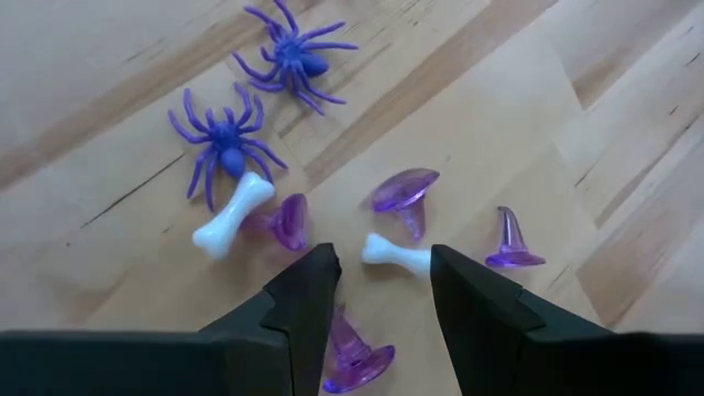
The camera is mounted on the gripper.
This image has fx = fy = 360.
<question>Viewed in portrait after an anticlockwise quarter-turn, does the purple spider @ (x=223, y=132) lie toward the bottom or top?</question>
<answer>Bottom</answer>
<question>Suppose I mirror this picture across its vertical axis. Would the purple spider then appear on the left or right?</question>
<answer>Right</answer>
